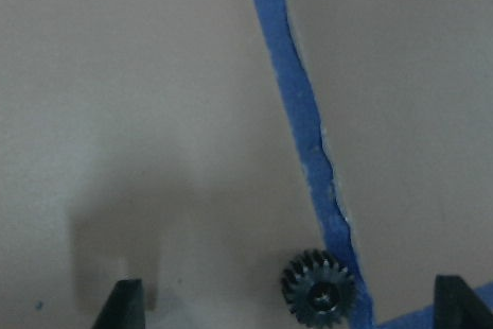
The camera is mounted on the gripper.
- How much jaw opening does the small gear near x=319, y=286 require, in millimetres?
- Roughly 22 mm.
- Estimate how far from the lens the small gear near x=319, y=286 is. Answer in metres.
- Somewhere near 0.153 m.
